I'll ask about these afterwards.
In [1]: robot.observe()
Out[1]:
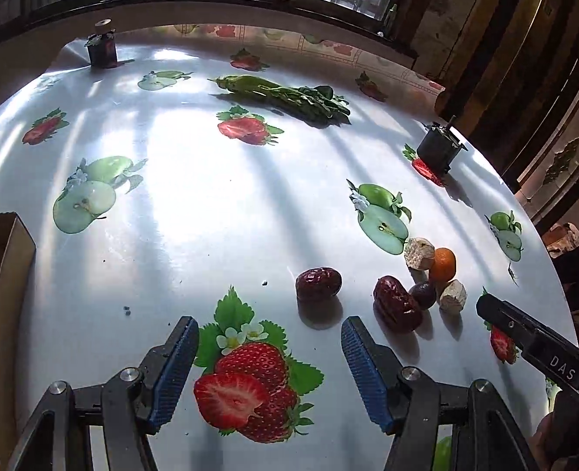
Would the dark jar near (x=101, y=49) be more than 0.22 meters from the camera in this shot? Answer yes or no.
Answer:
yes
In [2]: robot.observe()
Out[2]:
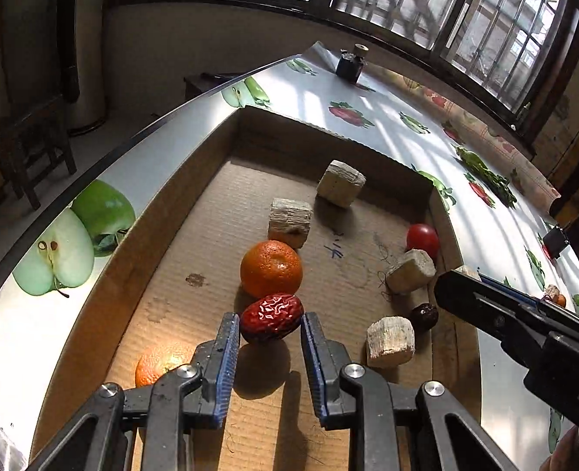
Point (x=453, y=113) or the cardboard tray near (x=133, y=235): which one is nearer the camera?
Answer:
cardboard tray near (x=133, y=235)
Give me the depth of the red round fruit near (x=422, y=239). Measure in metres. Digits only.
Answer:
0.193
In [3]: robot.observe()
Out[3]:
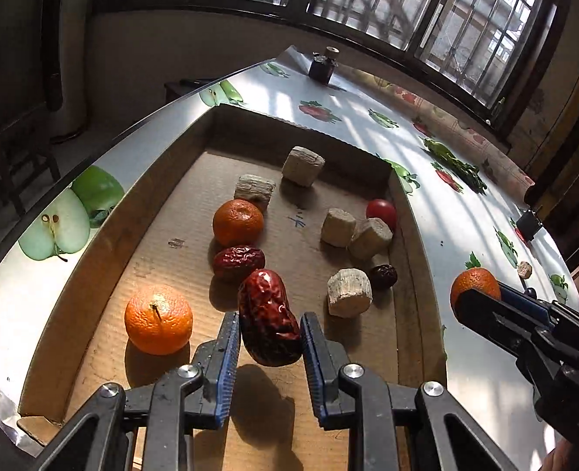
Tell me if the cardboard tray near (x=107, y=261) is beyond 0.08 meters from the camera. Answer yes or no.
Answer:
yes
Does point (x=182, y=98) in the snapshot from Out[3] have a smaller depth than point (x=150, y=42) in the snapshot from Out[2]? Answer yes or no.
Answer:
yes
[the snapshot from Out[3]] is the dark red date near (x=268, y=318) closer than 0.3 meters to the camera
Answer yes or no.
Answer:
yes
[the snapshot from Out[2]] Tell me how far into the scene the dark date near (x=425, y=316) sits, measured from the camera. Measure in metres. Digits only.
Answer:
0.155
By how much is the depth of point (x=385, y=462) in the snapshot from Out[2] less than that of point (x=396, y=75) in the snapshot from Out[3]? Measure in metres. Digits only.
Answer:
1.007
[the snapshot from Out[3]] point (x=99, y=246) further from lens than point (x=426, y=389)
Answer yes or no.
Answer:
yes
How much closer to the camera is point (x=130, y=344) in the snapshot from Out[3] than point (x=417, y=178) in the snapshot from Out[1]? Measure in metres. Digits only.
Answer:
0.209
